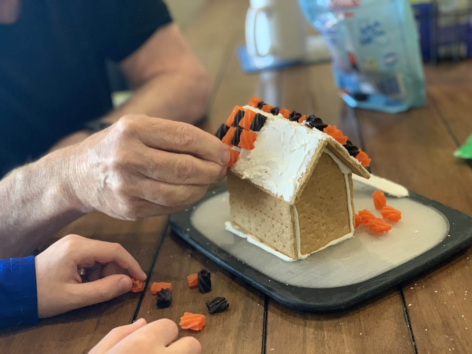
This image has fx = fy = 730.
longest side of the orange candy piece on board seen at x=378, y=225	2.6 centimetres
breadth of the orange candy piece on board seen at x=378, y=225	1.5 centimetres
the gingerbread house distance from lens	65.5 centimetres
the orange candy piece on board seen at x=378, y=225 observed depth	70.5 centimetres
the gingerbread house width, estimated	14.0 centimetres
